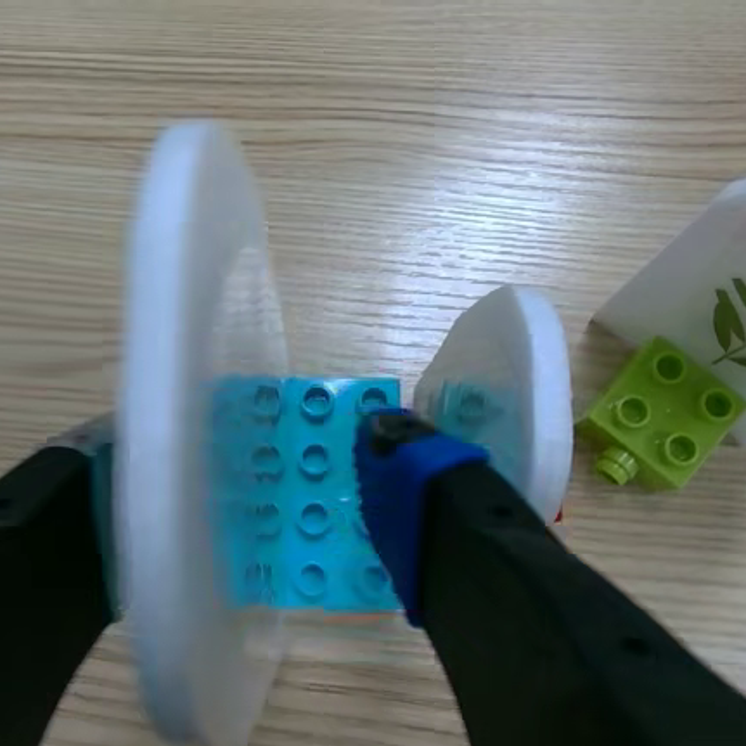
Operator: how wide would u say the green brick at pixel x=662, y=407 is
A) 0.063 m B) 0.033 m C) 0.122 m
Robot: B
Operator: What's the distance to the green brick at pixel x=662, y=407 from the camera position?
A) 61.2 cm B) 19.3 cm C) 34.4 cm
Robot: B
